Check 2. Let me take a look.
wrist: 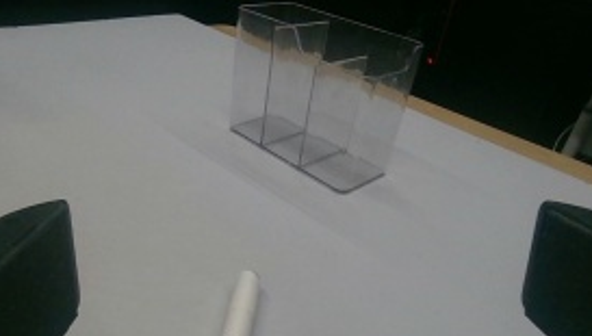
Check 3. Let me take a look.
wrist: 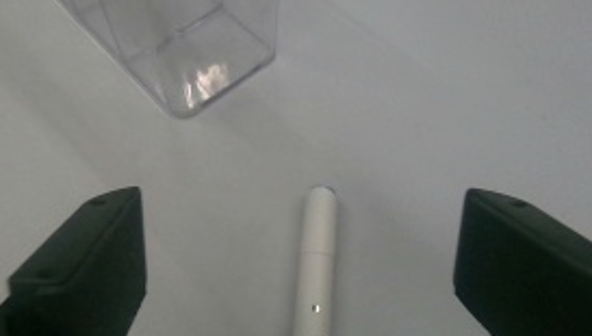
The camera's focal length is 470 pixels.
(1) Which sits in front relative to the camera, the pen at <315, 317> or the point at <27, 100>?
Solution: Comparing how far the pen at <315, 317> and the point at <27, 100> are from the camera, the nearer is the pen at <315, 317>.
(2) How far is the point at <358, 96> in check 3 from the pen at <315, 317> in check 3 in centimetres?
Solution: Measured in 3D, the distance from the point at <358, 96> in check 3 to the pen at <315, 317> in check 3 is 10.7 centimeters.
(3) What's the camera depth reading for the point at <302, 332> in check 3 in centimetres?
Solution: The range from the camera to the point at <302, 332> in check 3 is 15.6 centimeters.
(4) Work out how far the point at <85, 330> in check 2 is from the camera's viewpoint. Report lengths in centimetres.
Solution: The camera is separated from the point at <85, 330> in check 2 by 19.6 centimeters.
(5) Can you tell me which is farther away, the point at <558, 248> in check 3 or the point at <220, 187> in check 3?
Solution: Of the point at <558, 248> in check 3 and the point at <220, 187> in check 3, the one with the larger depth is the point at <220, 187> in check 3.
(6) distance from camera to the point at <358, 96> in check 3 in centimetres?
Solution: The depth at the point at <358, 96> in check 3 is 22.3 centimeters.
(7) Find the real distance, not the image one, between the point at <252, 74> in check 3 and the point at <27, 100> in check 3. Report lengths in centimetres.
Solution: Going straight from the point at <252, 74> in check 3 to the point at <27, 100> in check 3 covers 10.4 centimeters.
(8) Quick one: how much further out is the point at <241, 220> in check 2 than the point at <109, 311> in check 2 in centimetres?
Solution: The extra depth of the point at <241, 220> in check 2 over the point at <109, 311> in check 2 is 8.4 centimeters.
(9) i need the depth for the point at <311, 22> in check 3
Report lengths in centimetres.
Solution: The distance between the lens and the point at <311, 22> in check 3 is 24.4 centimeters.
